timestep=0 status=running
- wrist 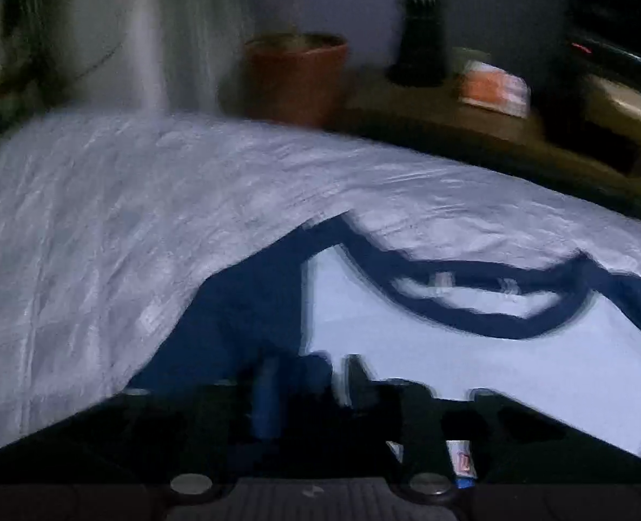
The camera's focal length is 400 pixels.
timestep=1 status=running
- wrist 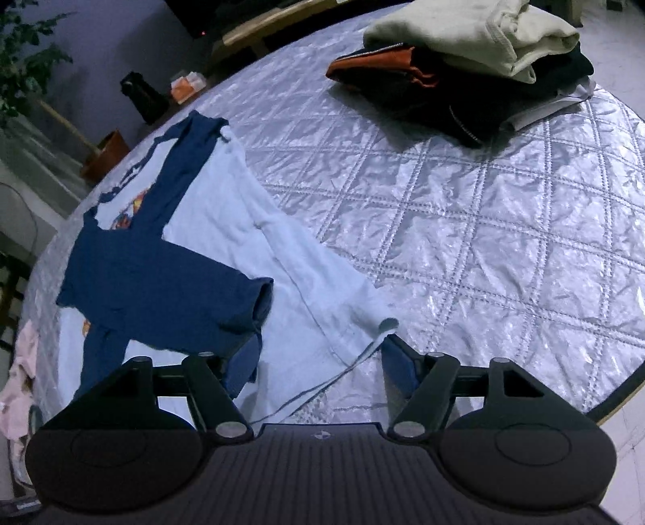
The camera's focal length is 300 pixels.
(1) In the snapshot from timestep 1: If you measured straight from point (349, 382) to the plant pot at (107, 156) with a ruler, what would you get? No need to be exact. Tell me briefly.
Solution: The 3D distance between point (349, 382) and the plant pot at (107, 156) comes to 1197 millimetres.
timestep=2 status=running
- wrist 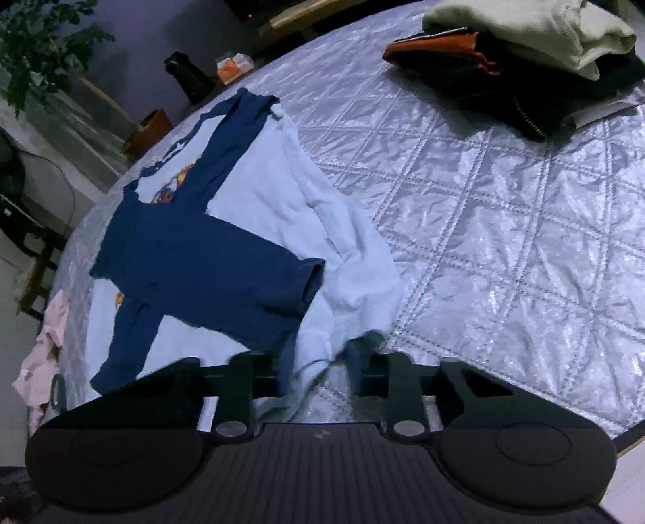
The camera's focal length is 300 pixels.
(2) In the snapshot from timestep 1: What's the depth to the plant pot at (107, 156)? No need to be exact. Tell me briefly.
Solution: The distance between the lens and the plant pot at (107, 156) is 876 millimetres.
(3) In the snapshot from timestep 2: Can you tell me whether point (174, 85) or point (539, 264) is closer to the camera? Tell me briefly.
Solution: Between point (174, 85) and point (539, 264), the one more in the foreground is point (539, 264).
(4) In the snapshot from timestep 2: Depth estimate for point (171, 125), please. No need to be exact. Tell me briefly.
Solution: The camera sees point (171, 125) at a depth of 1111 millimetres.
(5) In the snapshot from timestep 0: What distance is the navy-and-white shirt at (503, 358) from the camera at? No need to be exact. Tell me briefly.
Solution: In camera coordinates, the navy-and-white shirt at (503, 358) has a depth of 184 millimetres.
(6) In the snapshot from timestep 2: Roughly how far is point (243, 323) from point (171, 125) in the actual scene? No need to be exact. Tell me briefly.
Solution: A string stretched from point (243, 323) to point (171, 125) would measure 1285 millimetres.
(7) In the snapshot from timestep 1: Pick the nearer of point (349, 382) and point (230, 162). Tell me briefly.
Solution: Out of point (349, 382) and point (230, 162), closest to the camera is point (349, 382).
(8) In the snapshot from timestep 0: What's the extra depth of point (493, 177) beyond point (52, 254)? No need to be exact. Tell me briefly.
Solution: Point (493, 177) is more remote from the camera than point (52, 254) by 62 millimetres.
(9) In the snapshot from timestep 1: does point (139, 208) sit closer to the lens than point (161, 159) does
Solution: Yes
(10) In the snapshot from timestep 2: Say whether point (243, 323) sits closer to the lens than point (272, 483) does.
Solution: No
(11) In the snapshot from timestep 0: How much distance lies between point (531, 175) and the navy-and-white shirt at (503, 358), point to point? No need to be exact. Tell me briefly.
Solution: From point (531, 175) to the navy-and-white shirt at (503, 358) it is 629 millimetres.
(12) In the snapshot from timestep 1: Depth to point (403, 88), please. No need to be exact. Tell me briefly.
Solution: From where the picture was taken, point (403, 88) is about 195 millimetres away.
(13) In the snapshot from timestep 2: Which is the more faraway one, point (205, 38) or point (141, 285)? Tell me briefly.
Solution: Checking point (205, 38) against point (141, 285), the farther from the camera turns out to be point (205, 38).
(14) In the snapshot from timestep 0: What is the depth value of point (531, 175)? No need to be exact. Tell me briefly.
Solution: The distance between the lens and point (531, 175) is 689 millimetres.
